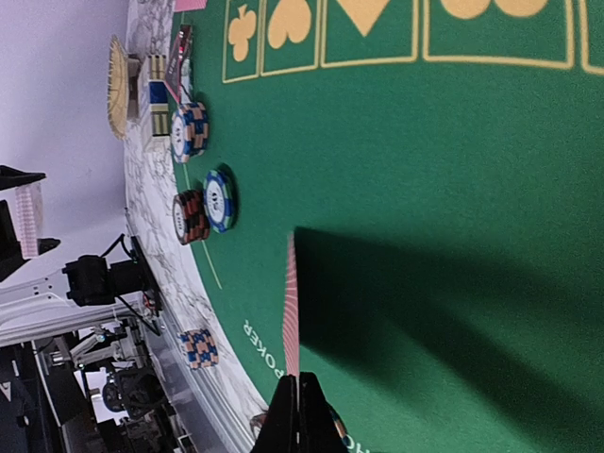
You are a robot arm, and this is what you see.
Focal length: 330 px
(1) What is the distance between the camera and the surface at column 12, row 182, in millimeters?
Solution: 215
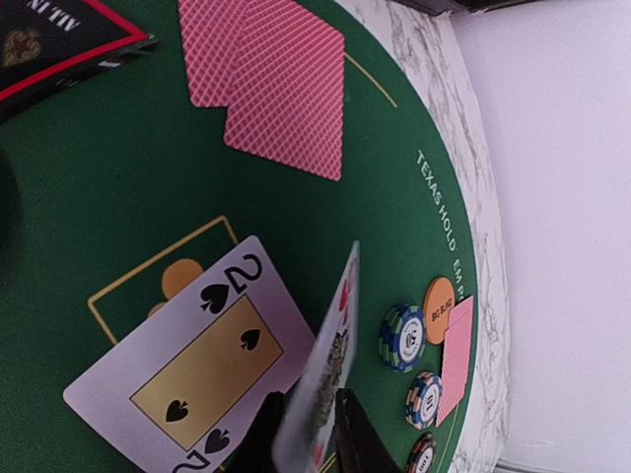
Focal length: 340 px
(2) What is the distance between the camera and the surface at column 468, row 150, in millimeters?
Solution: 304
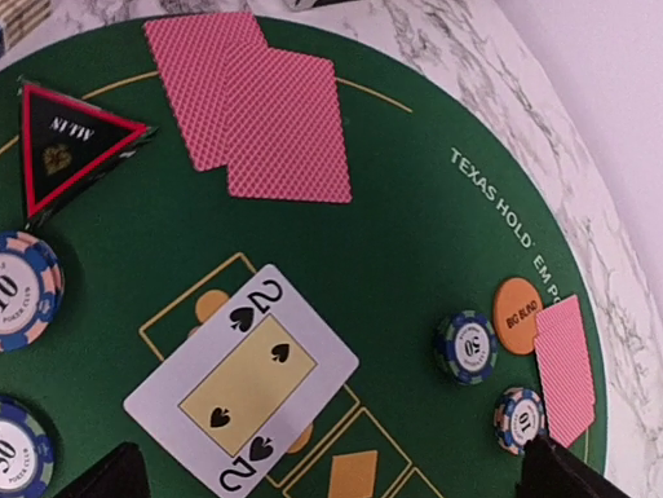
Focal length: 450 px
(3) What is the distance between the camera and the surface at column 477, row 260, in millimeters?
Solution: 257
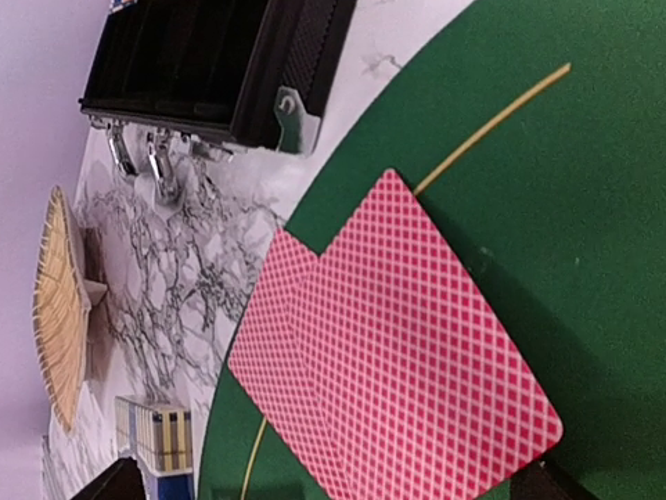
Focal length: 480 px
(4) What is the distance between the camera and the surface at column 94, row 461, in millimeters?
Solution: 350
